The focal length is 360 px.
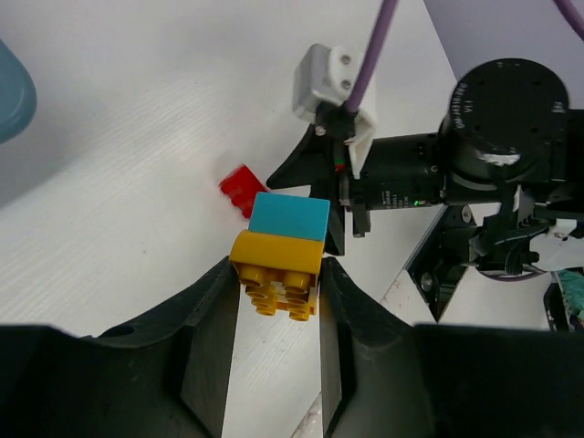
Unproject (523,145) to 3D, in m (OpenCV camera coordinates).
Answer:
(0.120, -0.040, 0.180)

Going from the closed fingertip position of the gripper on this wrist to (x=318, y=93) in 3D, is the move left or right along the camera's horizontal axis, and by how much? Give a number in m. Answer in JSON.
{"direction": "right", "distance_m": 0.021}

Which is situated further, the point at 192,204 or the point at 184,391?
the point at 192,204

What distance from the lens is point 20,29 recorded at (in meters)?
0.26

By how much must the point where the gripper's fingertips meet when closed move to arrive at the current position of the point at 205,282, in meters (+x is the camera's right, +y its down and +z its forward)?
(-0.020, 0.001, -0.038)

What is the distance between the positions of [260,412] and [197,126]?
299 mm

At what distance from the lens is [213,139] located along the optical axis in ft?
1.16

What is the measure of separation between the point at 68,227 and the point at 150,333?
25.1cm

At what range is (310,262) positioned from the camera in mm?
121

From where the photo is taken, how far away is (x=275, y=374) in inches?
15.13

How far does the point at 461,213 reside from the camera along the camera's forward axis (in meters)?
0.60

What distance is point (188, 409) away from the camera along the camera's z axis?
76 mm

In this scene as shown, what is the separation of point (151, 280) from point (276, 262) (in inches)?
8.91

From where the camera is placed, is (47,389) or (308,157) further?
(308,157)

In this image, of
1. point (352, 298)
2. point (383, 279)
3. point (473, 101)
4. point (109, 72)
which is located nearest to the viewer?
point (352, 298)

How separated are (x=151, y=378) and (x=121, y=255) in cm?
27.0

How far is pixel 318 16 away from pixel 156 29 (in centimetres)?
21.3

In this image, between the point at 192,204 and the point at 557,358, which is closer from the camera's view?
the point at 557,358

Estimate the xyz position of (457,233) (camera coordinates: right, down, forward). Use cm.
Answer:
(26.2, 1.3, 54.9)

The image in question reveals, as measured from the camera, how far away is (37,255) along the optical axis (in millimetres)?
264

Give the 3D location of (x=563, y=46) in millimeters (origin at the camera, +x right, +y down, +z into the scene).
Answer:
(430, -278, 552)

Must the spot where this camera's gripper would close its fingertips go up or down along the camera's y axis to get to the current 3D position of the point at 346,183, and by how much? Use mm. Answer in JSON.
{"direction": "up", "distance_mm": 45}

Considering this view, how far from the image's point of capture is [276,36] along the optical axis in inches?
15.80

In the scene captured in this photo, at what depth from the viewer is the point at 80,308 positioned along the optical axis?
0.28m

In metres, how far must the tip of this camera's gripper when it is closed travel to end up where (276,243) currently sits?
0.03

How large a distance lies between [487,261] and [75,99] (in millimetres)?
507

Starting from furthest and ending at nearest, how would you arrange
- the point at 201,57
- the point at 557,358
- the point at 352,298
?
the point at 201,57, the point at 352,298, the point at 557,358
